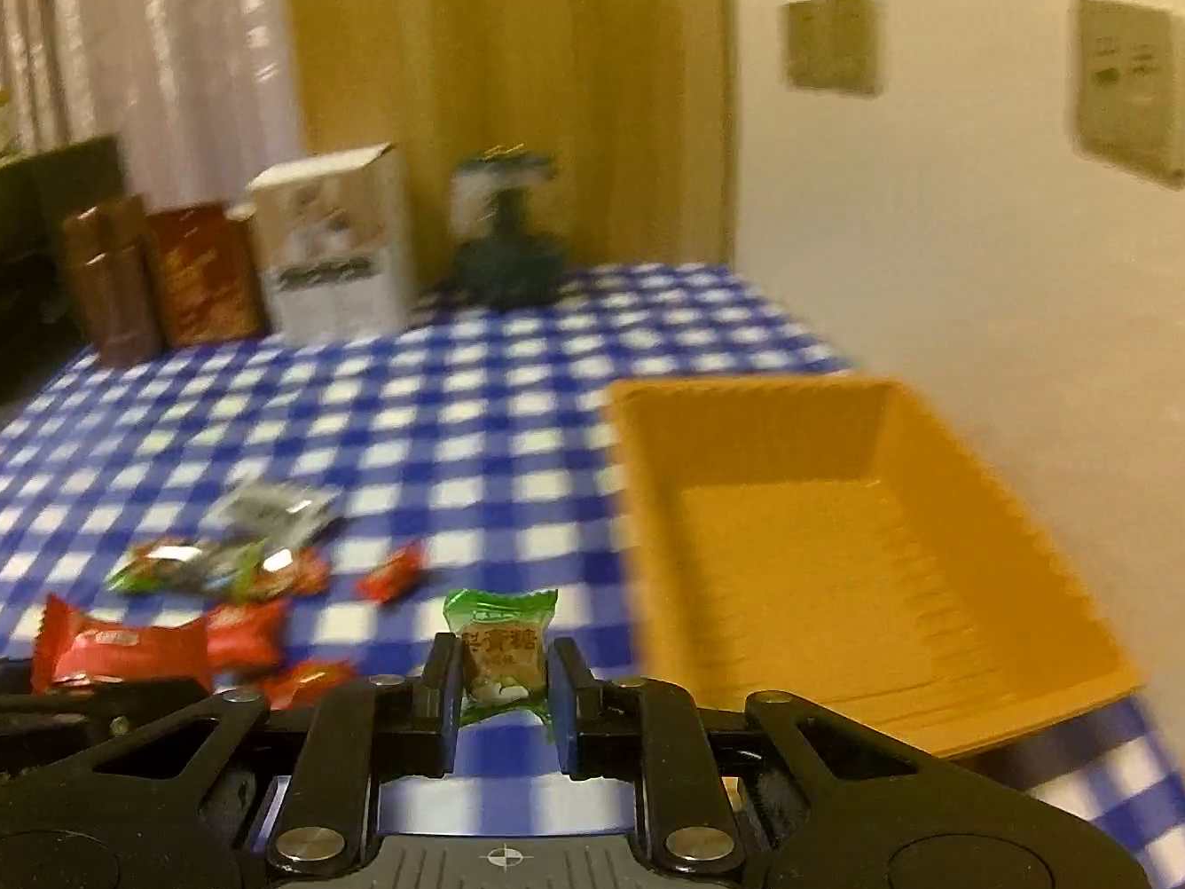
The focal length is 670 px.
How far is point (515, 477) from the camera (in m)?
0.437
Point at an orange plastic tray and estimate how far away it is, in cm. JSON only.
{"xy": [823, 546], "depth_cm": 35.2}
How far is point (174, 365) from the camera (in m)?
0.669
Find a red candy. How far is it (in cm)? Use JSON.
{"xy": [395, 578], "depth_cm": 34.6}
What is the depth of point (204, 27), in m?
1.186
